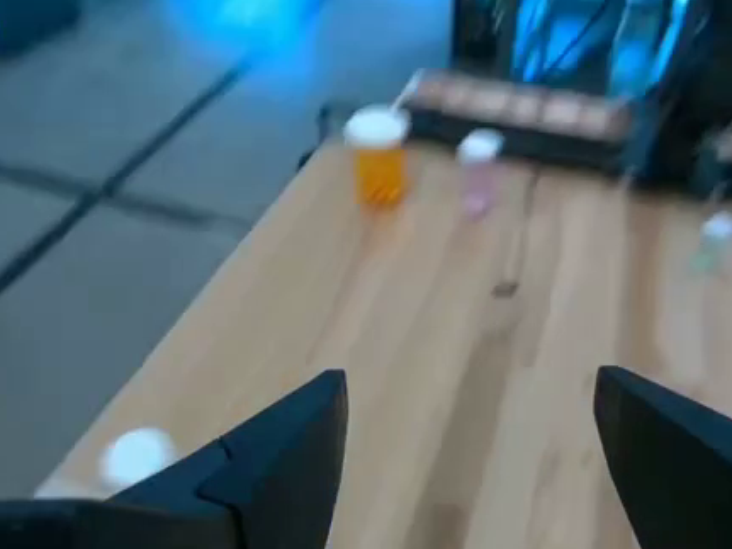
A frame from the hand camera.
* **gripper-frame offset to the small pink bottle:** 3.3 centimeters right, 2.1 centimeters up, 32.6 centimeters forward
